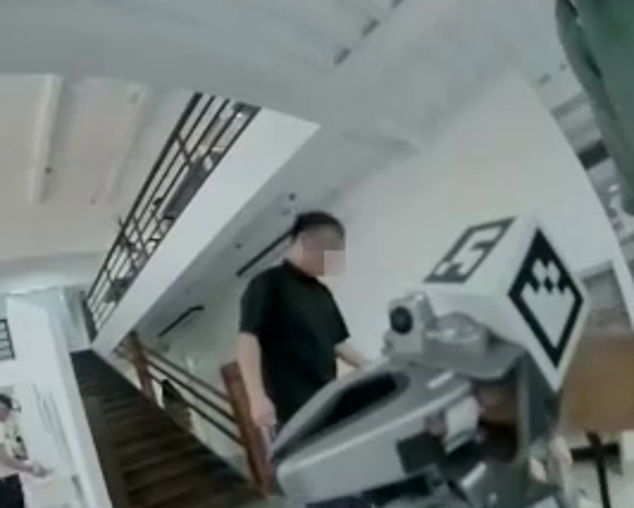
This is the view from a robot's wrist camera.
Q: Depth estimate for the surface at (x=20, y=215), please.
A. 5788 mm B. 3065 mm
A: A. 5788 mm
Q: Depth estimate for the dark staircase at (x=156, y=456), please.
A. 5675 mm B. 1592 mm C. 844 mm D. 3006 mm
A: D. 3006 mm
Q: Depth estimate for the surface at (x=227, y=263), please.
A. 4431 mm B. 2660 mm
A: A. 4431 mm
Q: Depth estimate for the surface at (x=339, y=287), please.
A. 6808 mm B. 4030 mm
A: B. 4030 mm
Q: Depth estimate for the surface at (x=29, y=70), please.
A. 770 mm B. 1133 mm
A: B. 1133 mm
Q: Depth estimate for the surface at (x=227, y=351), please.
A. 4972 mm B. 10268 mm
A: A. 4972 mm
